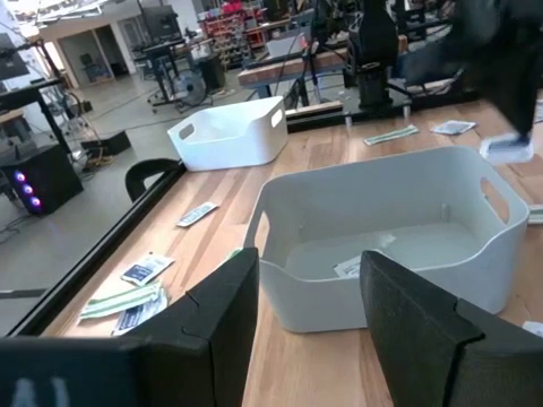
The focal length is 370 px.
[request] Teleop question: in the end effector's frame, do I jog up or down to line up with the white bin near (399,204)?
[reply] Down.
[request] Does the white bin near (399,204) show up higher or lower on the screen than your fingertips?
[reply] Higher.
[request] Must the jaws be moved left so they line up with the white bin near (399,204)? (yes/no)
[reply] no
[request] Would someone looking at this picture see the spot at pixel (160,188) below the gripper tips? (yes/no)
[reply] No.
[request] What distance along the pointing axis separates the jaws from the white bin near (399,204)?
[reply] About 25.2cm.
